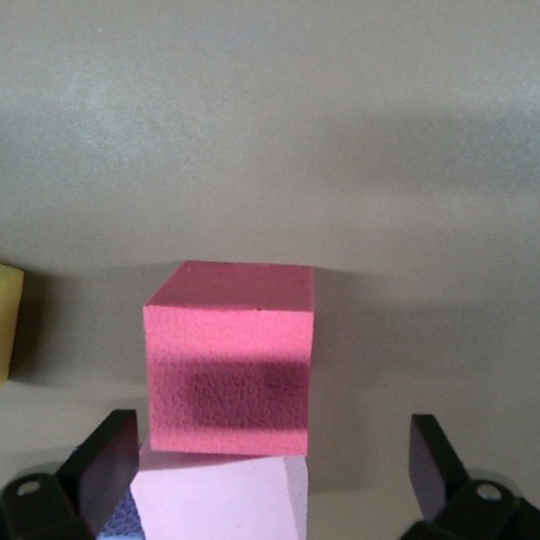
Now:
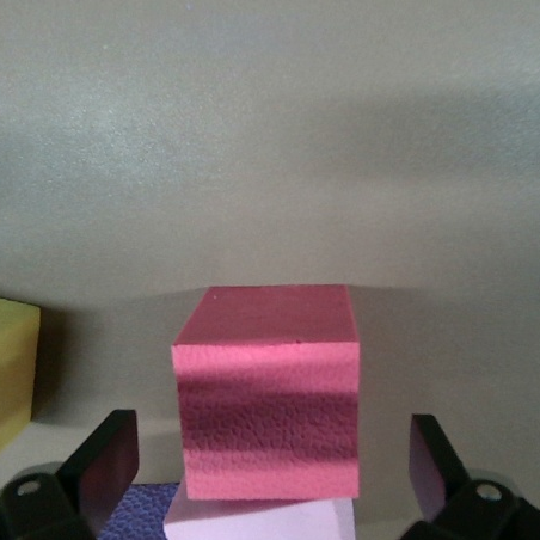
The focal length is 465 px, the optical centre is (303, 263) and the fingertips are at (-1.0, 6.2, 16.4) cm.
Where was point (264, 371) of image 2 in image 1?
[225, 333]
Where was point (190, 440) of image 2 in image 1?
[155, 394]
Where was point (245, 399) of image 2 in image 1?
[207, 359]
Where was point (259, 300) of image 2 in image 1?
[229, 274]
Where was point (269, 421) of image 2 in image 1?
[229, 380]
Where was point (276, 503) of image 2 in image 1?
[231, 458]
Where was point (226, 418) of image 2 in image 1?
[189, 376]
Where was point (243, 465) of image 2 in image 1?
[203, 420]
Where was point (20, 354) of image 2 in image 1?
[3, 312]
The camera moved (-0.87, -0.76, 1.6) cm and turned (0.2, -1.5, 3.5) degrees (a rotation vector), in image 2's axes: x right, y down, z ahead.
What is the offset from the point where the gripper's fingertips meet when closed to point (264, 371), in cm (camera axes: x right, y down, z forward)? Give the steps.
Same point in image 1: (225, 333)
Lens distortion: small
Without the rotation = (225, 333) rotated by (-0.2, 1.5, -3.5) degrees = (242, 339)
Disparity in y = 339 - 371 = -32 px
Pixels from centre = 339 - 263 = 76 px
Depth = (focal length × move down - pixels from centre × move ahead) / disparity = (465 × (-0.76) - 76 × 1.6) / (-32) = (-353.4 - 121.6) / (-32) = -475 / (-32) = 14.8 cm
Right of the camera = (x - centre x) × depth / focal length = (264 - 303) × 14.8 / 465 = -1.2 cm
Down from the camera = (y - centre y) × depth / focal length = (371 - 263) × 14.8 / 465 = 3.4 cm
Offset = (right, down, depth) - fingertips = (-1.2, 3.4, 14.8) - (-1.0, 6.2, 16.4) = (-0.2, -2.8, -1.6) cm
Is that point where the fingertips would close? no
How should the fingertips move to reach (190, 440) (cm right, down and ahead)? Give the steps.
Same point in image 1: (155, 394)
Lens distortion: small
Without the rotation = (155, 394) rotated by (-0.2, 1.5, -3.5) degrees = (176, 403)
Disparity in y = 403 - 440 = -37 px
Pixels from centre = 403 - 263 = 140 px
Depth = (focal length × move down - pixels from centre × move ahead) / disparity = (465 × (-0.76) - 140 × 1.6) / (-37) = (-353.4 - 224) / (-37) = -577.4 / (-37) = 15.6 cm
Right of the camera = (x - centre x) × depth / focal length = (190 - 303) × 15.6 / 465 = -3.8 cm
Down from the camera = (y - centre y) × depth / focal length = (440 - 263) × 15.6 / 465 = 5.9 cm
Offset = (right, down, depth) - fingertips = (-3.8, 5.9, 15.6) - (-1.0, 6.2, 16.4) = (-2.8, -0.3, -0.8) cm
Is that point where the fingertips would close? maybe
